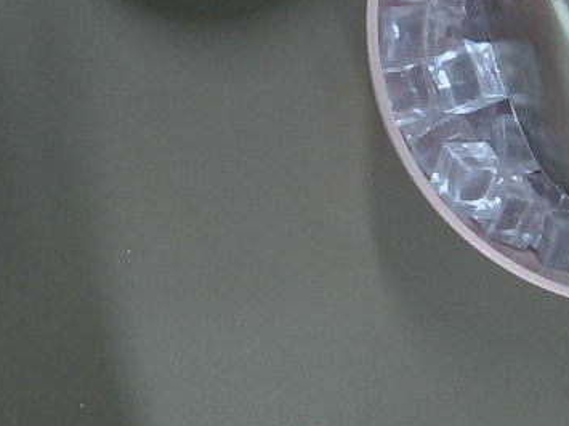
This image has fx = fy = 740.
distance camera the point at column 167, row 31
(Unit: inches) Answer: Approximately 13.4 inches
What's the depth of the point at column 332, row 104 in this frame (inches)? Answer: Approximately 13.7 inches
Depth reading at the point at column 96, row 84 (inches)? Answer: Approximately 13.4 inches
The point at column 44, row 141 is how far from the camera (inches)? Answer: Approximately 13.3 inches
